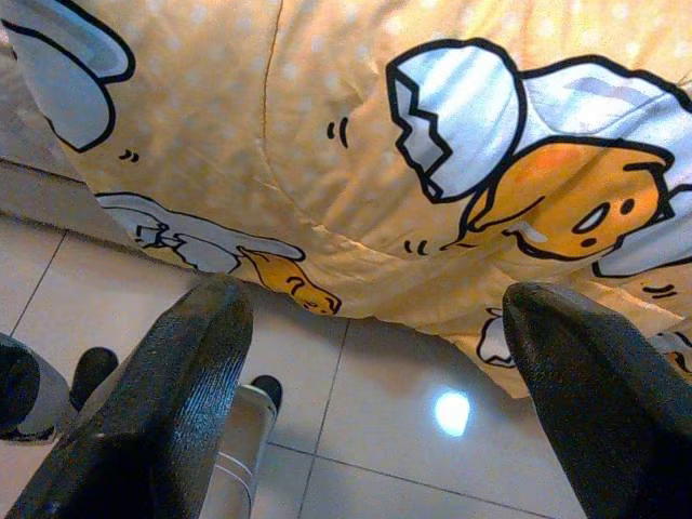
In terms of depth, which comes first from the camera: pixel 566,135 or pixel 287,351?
pixel 566,135
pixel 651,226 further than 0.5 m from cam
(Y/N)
N
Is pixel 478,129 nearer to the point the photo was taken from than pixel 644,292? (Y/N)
Y
